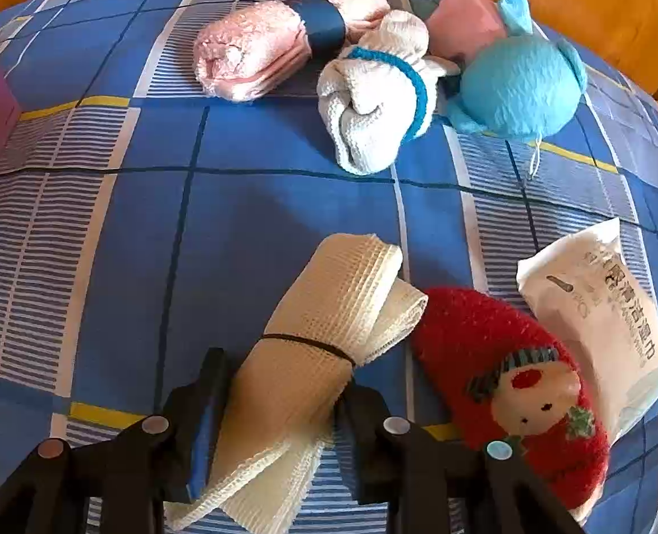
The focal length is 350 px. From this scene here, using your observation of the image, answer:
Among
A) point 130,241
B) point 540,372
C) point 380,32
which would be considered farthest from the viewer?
point 380,32

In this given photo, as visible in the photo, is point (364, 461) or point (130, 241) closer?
point (364, 461)

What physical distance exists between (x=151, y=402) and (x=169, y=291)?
4.3 centimetres

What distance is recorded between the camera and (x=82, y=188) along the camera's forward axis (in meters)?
0.13

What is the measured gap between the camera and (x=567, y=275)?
132 mm

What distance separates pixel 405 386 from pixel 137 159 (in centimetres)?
15.2

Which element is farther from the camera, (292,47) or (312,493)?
(292,47)

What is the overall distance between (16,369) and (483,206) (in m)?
0.23

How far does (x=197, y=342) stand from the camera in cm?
12.0

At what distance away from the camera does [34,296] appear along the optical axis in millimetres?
111

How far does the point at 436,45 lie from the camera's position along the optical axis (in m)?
0.19

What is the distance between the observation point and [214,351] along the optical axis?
10.8cm

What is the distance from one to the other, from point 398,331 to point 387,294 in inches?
0.52

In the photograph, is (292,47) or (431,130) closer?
(292,47)

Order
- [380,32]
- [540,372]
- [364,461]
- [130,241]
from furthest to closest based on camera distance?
1. [380,32]
2. [130,241]
3. [540,372]
4. [364,461]

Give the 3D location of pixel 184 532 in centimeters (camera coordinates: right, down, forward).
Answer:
(-4.7, 9.6, 9.1)

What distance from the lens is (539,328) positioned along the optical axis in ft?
0.38

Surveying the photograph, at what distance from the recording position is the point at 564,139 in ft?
0.65

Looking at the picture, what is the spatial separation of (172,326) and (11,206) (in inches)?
4.46

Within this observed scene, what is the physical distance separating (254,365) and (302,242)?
5.7 centimetres

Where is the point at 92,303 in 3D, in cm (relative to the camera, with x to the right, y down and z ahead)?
(-9.3, 1.5, 11.6)

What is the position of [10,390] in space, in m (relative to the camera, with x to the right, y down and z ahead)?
(-0.130, 0.054, 0.094)

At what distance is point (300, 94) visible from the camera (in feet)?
0.55
